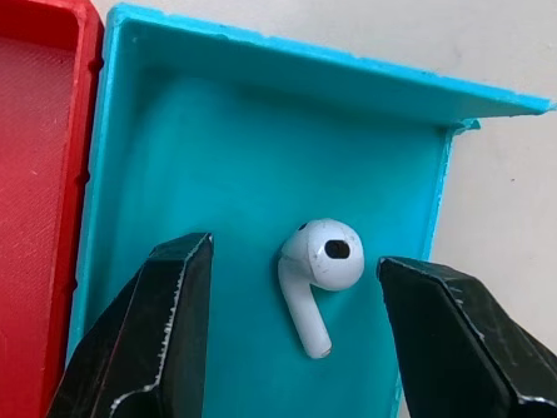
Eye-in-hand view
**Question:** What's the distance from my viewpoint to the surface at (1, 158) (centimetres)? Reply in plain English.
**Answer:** The range from the camera to the surface at (1, 158) is 9.4 cm.

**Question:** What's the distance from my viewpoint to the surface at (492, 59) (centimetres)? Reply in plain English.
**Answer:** The range from the camera to the surface at (492, 59) is 11.5 cm.

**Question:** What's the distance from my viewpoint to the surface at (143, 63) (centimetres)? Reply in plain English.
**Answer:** The range from the camera to the surface at (143, 63) is 9.6 cm.

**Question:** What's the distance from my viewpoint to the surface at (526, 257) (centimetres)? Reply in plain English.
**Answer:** The range from the camera to the surface at (526, 257) is 11.9 cm.

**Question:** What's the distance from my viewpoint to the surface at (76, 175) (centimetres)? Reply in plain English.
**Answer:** The range from the camera to the surface at (76, 175) is 7.8 cm.

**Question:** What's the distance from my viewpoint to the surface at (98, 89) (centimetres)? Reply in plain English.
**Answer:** The range from the camera to the surface at (98, 89) is 7.6 cm.

